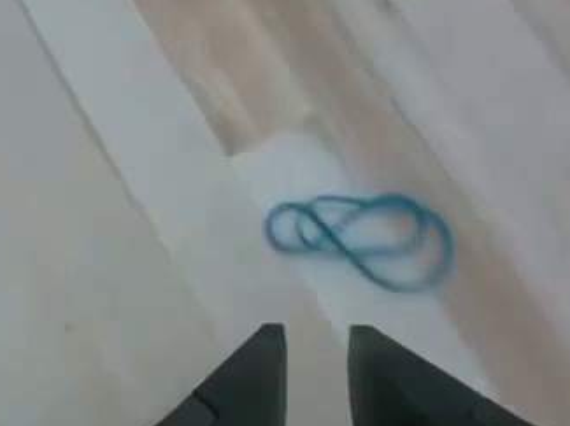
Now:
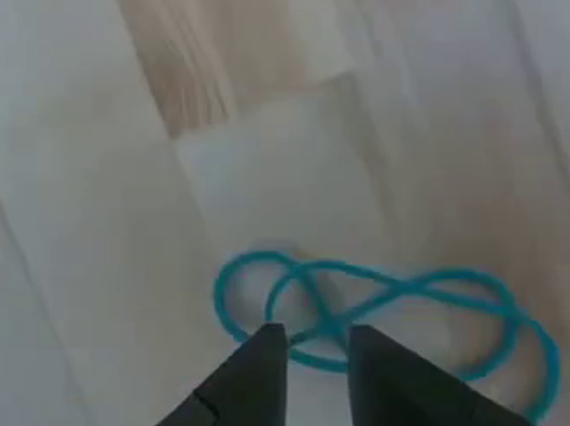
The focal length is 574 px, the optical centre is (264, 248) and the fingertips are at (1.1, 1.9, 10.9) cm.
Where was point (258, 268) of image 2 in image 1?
[285, 215]
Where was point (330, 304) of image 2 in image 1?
[327, 222]
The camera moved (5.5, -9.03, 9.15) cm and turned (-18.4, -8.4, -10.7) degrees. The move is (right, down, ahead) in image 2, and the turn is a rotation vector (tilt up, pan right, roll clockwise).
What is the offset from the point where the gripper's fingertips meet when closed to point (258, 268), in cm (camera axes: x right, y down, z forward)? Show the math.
Same point in image 1: (285, 215)
Lens distortion: small
Without the rotation = (285, 215) rotated by (18.4, 8.4, 10.7) degrees = (400, 32)
Disparity in y = 32 - 268 = -236 px
Pixels from centre = 32 - 248 = -216 px
Depth = (focal length * move down - pixels from centre * move ahead) / disparity = (574 * (-9.03) - (-216) * 9.15) / (-236) = (-5183.22 - (-1976.4)) / (-236) = -3206.82 / (-236) = 13.6 cm
Right of the camera = (x - centre x) * depth / focal length = (258 - 264) * 13.6 / 574 = -0.1 cm
Down from the camera = (y - centre y) * depth / focal length = (268 - 248) * 13.6 / 574 = 0.5 cm
Offset = (right, down, depth) - fingertips = (-0.1, 0.5, 13.6) - (1.1, 1.9, 10.9) = (-1.2, -1.4, 2.7) cm
Would the fingertips close on that exact spot? no
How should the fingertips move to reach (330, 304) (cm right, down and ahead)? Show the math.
Same point in image 1: (327, 222)
Lens distortion: small
Without the rotation = (327, 222) rotated by (18.4, 8.4, 10.7) degrees = (444, 47)
Disparity in y = 47 - 304 = -257 px
Pixels from centre = 47 - 248 = -201 px
Depth = (focal length * move down - pixels from centre * move ahead) / disparity = (574 * (-9.03) - (-201) * 9.15) / (-257) = (-5183.22 - (-1839.15)) / (-257) = -3344.07 / (-257) = 13.0 cm
Right of the camera = (x - centre x) * depth / focal length = (330 - 264) * 13.0 / 574 = 1.5 cm
Down from the camera = (y - centre y) * depth / focal length = (304 - 248) * 13.0 / 574 = 1.3 cm
Offset = (right, down, depth) - fingertips = (1.5, 1.3, 13.0) - (1.1, 1.9, 10.9) = (0.4, -0.6, 2.1) cm
Would the fingertips close on that exact spot? no
